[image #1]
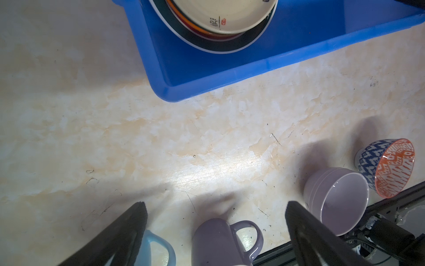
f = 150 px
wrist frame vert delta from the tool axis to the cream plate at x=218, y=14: Up: 4.8 inches
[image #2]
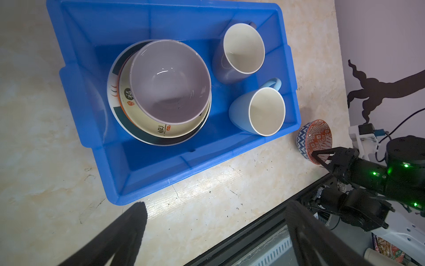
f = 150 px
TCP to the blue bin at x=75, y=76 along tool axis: 4.6 inches
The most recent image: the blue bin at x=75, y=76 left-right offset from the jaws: Left: 6.2 inches
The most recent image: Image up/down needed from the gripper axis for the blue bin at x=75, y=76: Up
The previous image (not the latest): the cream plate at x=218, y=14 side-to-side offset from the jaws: Right: 0.3 inches
